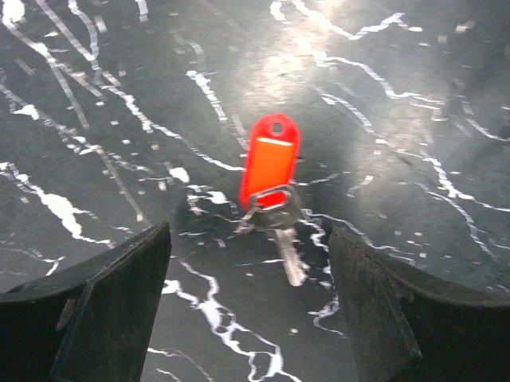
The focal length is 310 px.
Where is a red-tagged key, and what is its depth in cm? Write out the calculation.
Pixel: (275, 137)
Opposite edges: (247, 158), (294, 167)
Span in the image = sqrt((294 - 247)^2 + (167 - 158)^2) = 48 px
True span: about 2.2 cm
Distance from the camera = focal length * true span / span in the image = 310 * 2.2 / 48 = 14.2 cm
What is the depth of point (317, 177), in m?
0.147
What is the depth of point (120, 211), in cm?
16.1
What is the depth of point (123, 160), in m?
0.155
